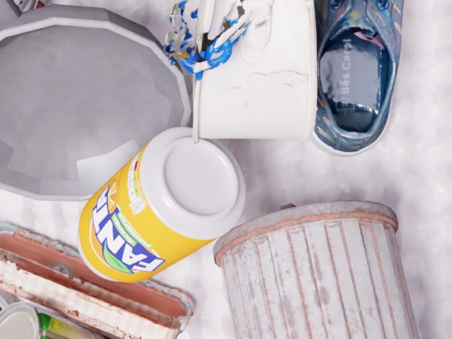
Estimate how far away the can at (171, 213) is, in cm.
54.8
